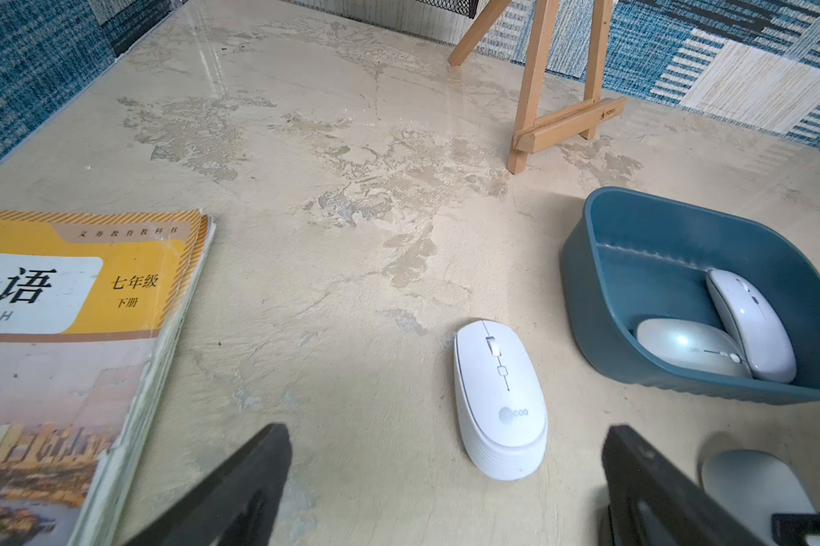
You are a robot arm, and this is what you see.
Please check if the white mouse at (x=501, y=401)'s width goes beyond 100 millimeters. No.
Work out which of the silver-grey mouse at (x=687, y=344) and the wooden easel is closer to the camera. The silver-grey mouse is closest.
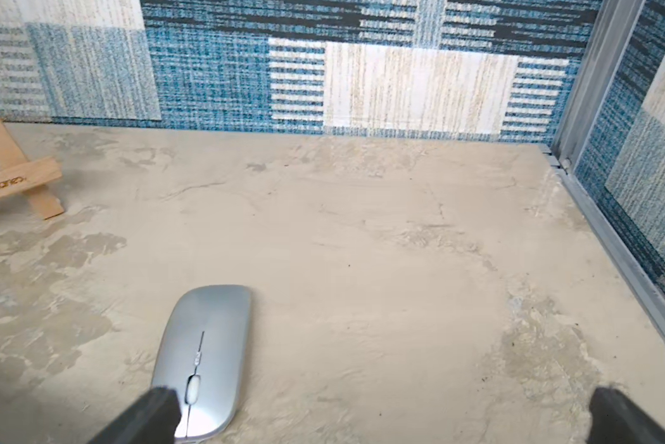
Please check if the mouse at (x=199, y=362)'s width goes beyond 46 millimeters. Yes.
